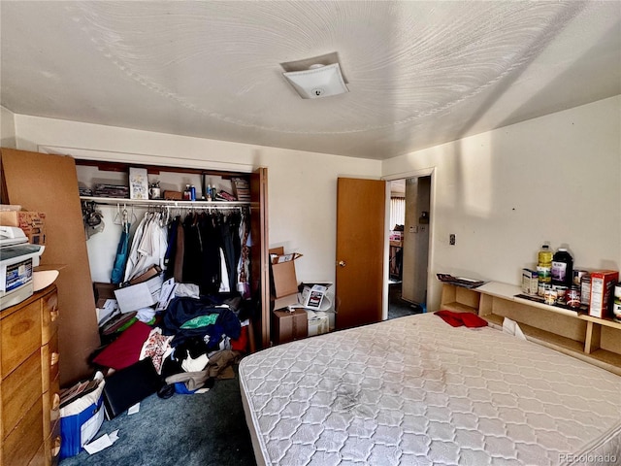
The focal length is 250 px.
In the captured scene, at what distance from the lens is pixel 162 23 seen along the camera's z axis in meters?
0.98

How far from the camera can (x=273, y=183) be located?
2.87m

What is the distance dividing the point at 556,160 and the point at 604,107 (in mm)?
360

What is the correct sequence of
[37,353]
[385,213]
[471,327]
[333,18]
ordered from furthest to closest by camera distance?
1. [385,213]
2. [471,327]
3. [37,353]
4. [333,18]

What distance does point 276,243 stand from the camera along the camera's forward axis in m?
2.95

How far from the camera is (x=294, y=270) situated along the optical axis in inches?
110

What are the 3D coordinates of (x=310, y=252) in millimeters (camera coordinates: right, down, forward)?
(6, 251, 3133)

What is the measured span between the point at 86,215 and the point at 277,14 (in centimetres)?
255

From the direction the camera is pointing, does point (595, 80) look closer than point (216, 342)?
Yes

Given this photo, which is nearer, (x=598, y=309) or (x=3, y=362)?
(x=3, y=362)

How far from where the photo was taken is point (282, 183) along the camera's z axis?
2.92 m

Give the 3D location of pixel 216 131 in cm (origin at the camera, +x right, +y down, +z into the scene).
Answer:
(-86, -93, 228)

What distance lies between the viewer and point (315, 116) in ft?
6.25

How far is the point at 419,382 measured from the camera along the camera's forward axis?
4.40 ft

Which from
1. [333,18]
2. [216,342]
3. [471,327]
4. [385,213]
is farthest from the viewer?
[385,213]

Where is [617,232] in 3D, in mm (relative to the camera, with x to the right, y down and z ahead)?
(1892, -3, 1532)

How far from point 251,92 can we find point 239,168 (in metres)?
1.19

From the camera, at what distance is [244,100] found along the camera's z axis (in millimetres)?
1654

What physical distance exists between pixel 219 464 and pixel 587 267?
8.66 ft

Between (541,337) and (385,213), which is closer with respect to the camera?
(541,337)

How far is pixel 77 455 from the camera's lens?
1.54 m

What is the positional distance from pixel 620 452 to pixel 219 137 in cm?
321

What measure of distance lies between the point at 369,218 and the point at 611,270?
82.2 inches
